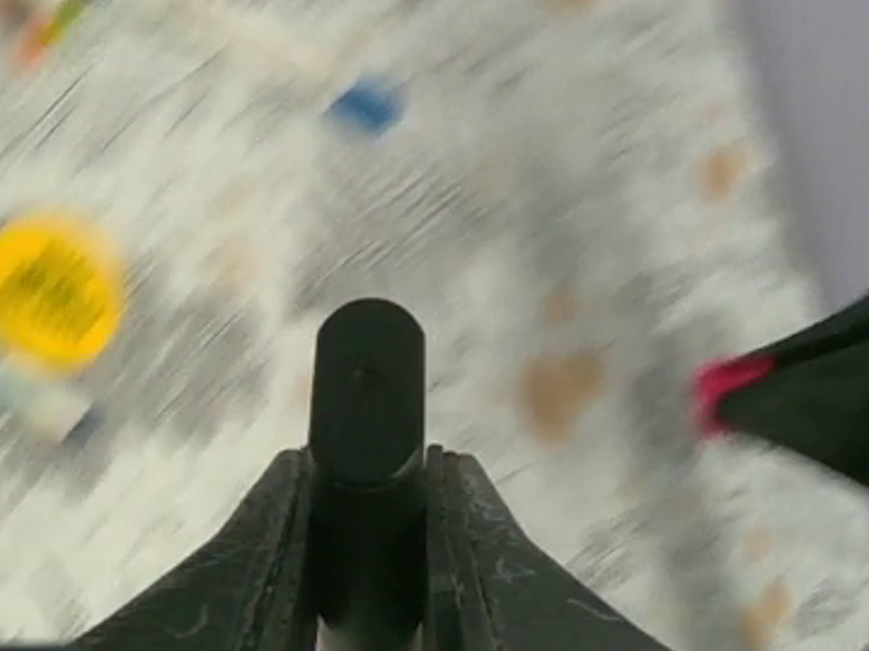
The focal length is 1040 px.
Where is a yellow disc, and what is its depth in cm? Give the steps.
Location: (49, 274)
Edge pixels: (45, 216), (45, 364)
Span in pixels = 364 − 216 = 148 px
Physical span ≈ 5.0 cm
Depth = focal length × physical span / span in pixels = 1040 × 5.0 / 148 = 35.1 cm
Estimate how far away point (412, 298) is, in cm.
47.4
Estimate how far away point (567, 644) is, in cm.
7.9
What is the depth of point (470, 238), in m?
0.515
